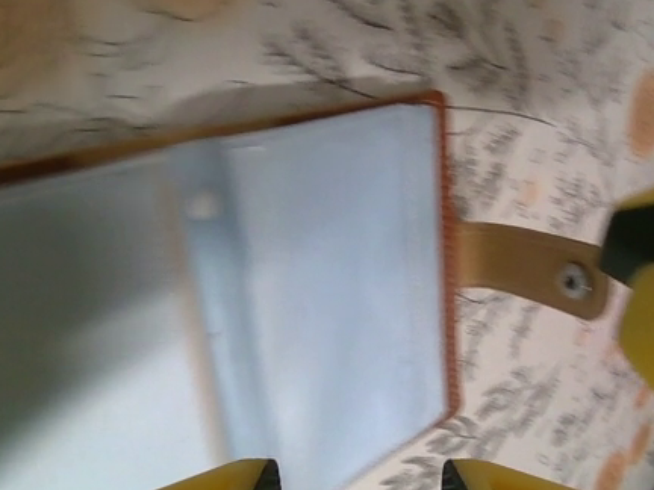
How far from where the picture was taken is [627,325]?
90 millimetres

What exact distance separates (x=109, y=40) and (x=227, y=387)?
0.246 ft

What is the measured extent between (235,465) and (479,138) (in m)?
0.132

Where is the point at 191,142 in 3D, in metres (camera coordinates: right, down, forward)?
(-0.027, -0.021, 0.122)

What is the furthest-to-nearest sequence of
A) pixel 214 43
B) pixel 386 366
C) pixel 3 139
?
pixel 386 366 > pixel 214 43 > pixel 3 139

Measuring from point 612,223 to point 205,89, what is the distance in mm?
89

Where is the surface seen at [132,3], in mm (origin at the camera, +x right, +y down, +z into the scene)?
(-35, -44, 110)

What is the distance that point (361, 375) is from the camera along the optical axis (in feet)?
0.540

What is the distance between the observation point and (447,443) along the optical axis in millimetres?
205

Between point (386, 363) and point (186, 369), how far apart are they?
67 mm

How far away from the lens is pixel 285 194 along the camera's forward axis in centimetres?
13.5

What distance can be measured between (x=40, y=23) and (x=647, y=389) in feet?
1.142

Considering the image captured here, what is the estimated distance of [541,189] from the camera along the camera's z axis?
0.213m

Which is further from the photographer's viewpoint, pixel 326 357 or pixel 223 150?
pixel 326 357

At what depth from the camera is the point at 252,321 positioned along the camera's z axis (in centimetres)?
13.3

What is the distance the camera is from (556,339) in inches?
9.56

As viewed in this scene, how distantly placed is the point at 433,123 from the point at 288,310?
0.070 meters

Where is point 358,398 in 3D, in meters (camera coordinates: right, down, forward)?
(0.009, 0.044, 0.166)

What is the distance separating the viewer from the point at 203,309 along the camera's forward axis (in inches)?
4.94

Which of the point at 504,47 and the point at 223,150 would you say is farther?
the point at 504,47

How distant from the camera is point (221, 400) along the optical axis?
13.3 centimetres

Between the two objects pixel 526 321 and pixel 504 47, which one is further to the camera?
pixel 526 321

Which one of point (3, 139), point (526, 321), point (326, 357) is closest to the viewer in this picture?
point (3, 139)
